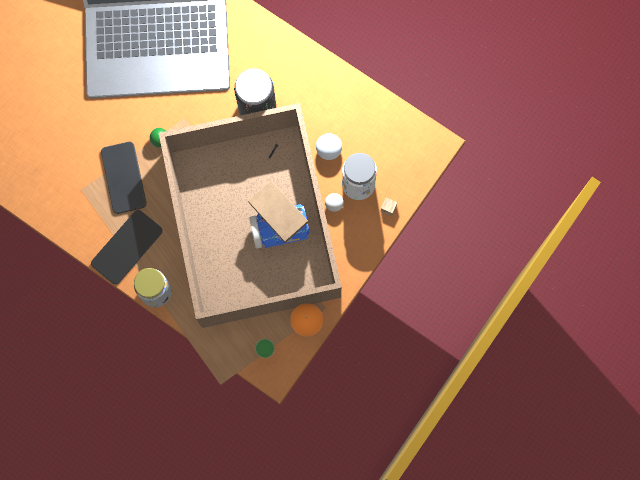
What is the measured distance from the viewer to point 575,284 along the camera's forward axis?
354.9cm

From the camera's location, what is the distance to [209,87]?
2785 mm

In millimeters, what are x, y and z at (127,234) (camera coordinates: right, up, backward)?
(-410, 12, -2719)

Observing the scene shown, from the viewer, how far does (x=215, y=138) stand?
2.733 m

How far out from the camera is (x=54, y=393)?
11.479 ft

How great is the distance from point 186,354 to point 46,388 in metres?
0.393

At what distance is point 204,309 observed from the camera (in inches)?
105.83

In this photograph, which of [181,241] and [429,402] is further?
[429,402]

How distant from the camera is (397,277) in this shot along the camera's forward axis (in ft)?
11.675

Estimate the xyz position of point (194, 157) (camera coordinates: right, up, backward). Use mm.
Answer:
(-271, 178, -2760)

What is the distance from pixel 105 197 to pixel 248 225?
31.5 centimetres

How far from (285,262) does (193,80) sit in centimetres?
45.2

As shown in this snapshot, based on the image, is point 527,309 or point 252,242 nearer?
point 252,242

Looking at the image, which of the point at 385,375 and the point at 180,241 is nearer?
the point at 180,241

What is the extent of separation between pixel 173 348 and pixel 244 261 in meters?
0.886

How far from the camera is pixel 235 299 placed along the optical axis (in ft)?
8.832

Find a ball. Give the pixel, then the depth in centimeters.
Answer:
(334, 202), 269.8 centimeters

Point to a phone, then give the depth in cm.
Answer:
(123, 177), 274.7 cm

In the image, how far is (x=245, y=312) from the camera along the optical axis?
261.4 centimetres
